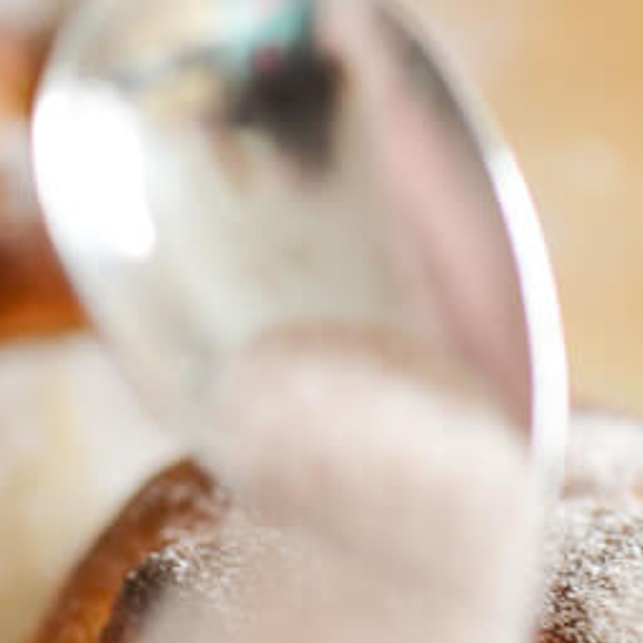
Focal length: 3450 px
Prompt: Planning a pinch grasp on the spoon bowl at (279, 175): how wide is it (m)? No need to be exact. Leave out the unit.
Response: 0.03

